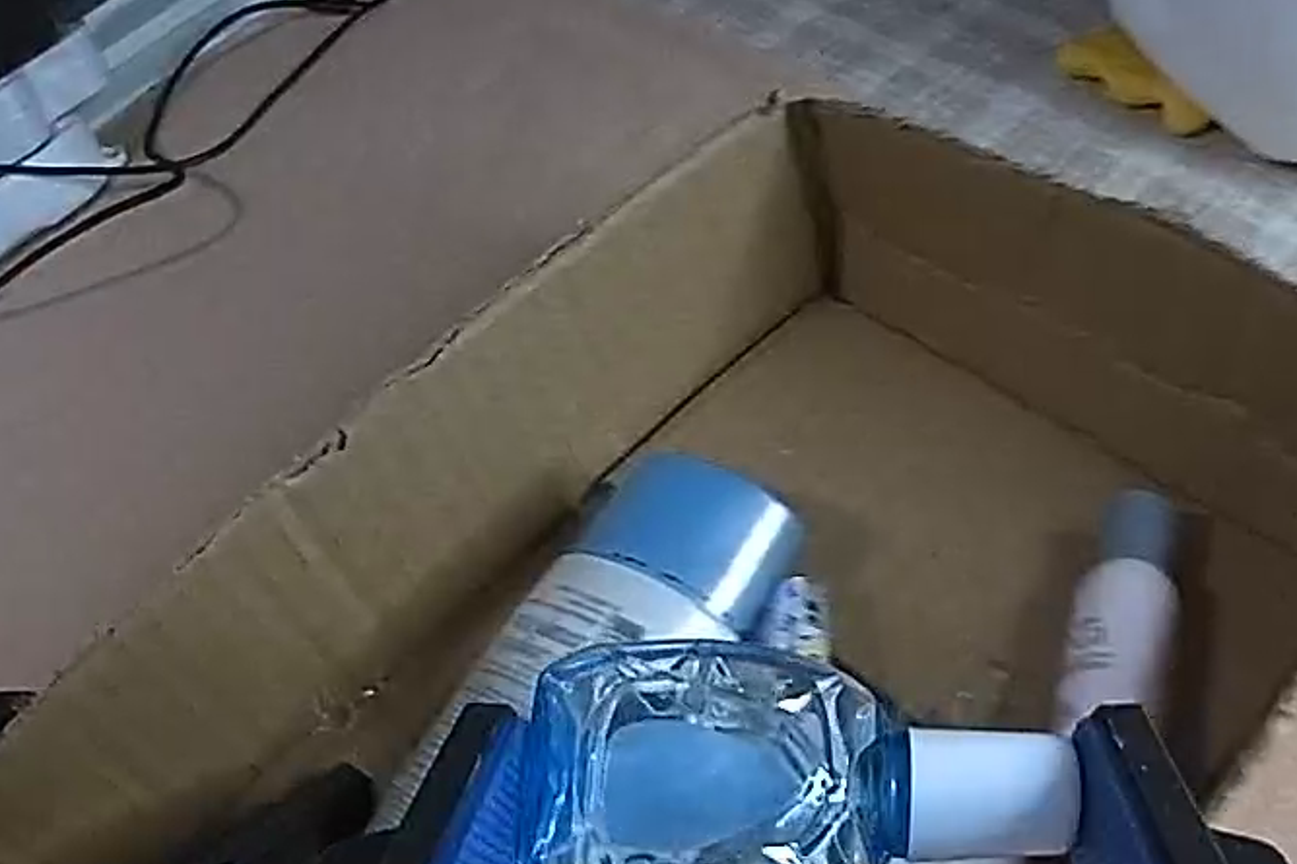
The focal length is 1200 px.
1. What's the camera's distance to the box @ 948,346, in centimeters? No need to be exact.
Roughly 29 cm.
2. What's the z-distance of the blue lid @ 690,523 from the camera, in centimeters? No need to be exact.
23 cm from the camera.
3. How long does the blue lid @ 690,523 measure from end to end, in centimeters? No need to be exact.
Somewhere around 4 cm.
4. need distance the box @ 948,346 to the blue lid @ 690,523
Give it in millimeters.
That's roughly 88 mm.
